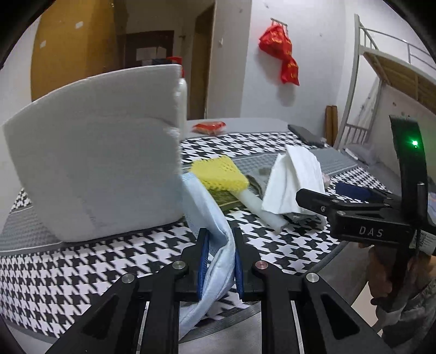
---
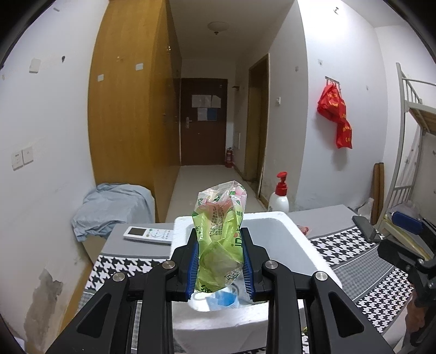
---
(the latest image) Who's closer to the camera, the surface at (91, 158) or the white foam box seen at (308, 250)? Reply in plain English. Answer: Comparing the surface at (91, 158) with the white foam box seen at (308, 250), the nearer to the camera is the white foam box seen at (308, 250).
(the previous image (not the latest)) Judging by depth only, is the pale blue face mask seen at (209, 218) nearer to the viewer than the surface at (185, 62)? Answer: Yes
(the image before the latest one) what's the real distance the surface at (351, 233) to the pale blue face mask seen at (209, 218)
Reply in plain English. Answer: Between the surface at (351, 233) and the pale blue face mask seen at (209, 218), the distance is 10.0 cm.
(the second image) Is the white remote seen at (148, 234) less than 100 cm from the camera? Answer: Yes
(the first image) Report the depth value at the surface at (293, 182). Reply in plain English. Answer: Relative to the camera, the surface at (293, 182) sits at a depth of 20.3 cm.
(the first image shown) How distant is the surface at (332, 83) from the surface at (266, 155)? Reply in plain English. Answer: The distance from the surface at (266, 155) to the surface at (332, 83) is 223.9 cm.
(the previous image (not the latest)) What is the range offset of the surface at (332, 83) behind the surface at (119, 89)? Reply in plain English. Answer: The depth of the surface at (332, 83) exceeds that of the surface at (119, 89) by 140.6 cm.
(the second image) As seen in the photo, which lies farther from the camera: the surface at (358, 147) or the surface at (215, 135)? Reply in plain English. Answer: When the surface at (358, 147) and the surface at (215, 135) are compared by camera distance, the farther is the surface at (215, 135).
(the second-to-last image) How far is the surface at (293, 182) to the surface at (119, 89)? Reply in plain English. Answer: The actual distance between the surface at (293, 182) and the surface at (119, 89) is close to 21.1 cm.
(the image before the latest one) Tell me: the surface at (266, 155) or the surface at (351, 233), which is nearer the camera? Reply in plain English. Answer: The nearer to the camera, of the surface at (266, 155) and the surface at (351, 233), is the surface at (351, 233).
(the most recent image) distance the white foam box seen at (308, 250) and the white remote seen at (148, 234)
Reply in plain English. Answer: Going straight from the white foam box seen at (308, 250) to the white remote seen at (148, 234) covers 39.1 cm.
